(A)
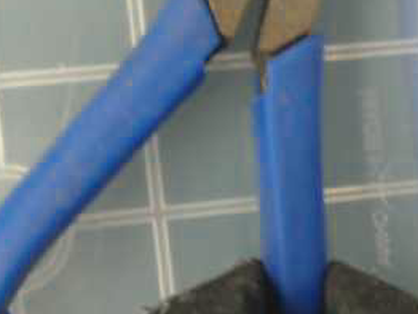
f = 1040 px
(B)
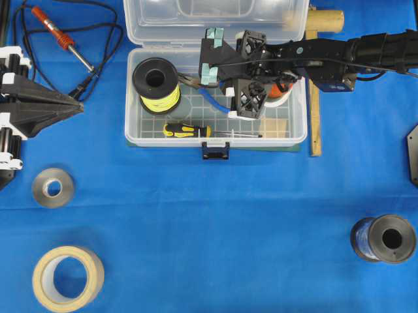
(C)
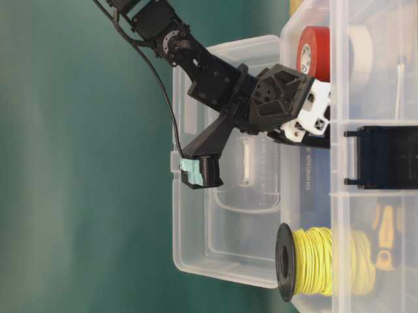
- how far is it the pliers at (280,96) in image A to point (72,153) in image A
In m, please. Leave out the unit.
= 0.030
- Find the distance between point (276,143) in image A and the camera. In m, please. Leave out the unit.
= 0.138
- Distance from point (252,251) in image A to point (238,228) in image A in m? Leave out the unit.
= 0.005
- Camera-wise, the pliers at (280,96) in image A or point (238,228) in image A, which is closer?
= pliers at (280,96) in image A
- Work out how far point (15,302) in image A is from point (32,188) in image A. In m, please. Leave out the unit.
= 0.038
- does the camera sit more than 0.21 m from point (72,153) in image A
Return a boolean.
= False
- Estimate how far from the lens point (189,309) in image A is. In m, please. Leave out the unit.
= 0.124
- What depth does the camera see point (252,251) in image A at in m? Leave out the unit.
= 0.180
